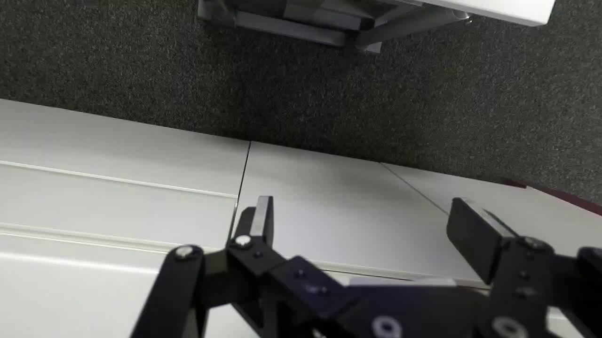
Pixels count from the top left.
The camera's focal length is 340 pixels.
> What distance separates the point at (259,313) from the camera? Roughly is fine.
11 centimeters.
> What's the camera's distance to the point at (277,99)? Roughly is fine.
115 centimeters.
> Camera distance of the point at (3,88)? Roughly is fine.
110 centimeters.
> how much further is the point at (107,87) than the point at (61,264) from the cam
Roughly is fine.
78 centimeters.
> Compute the depth of the point at (254,97) in camera coordinates. Roughly is fine.
115 centimeters.
> How far away does the point at (153,22) sit from the point where this was shot? Roughly is fine.
107 centimeters.
> From the point at (61,264), how far is the point at (153,22)? Roughly is fine.
96 centimeters.
